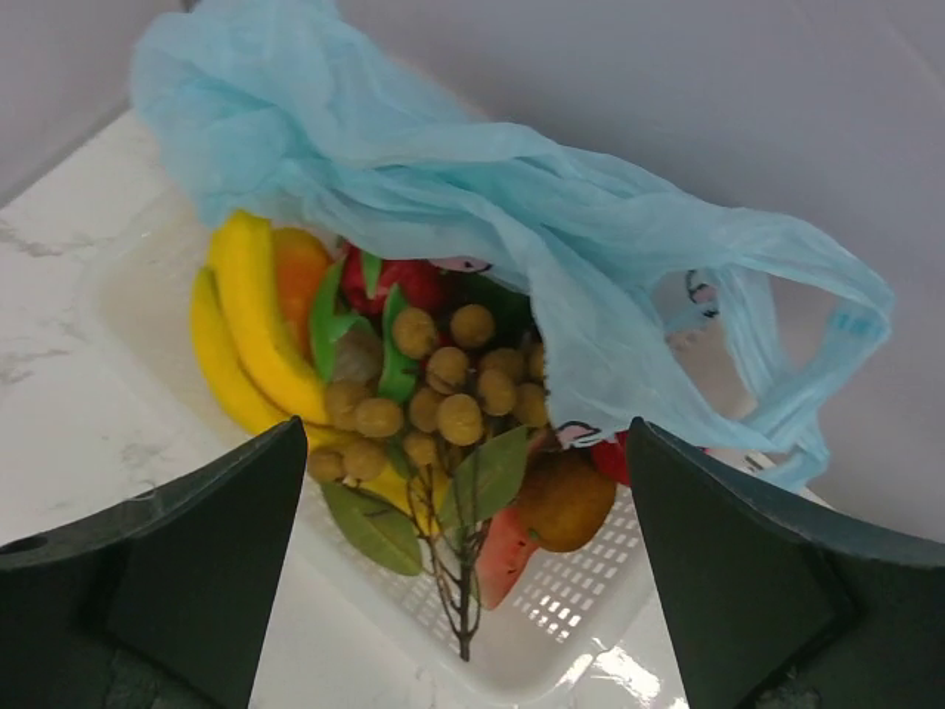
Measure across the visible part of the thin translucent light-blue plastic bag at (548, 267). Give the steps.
True size ≈ 37.6 cm
Edge pixels: (133, 73), (826, 397)
Size in pixels = √((826 − 133)² + (397 − 73)²) = 765 px
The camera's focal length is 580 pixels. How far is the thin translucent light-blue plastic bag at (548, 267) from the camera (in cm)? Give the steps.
Distance from the camera = focal length × true size / size in pixels = 580 × 37.6 / 765 = 28.5 cm
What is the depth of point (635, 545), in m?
0.307
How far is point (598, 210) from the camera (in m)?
0.262
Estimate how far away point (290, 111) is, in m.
0.288
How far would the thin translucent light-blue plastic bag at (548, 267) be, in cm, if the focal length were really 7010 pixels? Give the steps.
Distance from the camera = focal length × true size / size in pixels = 7010 × 37.6 / 765 = 344.5 cm
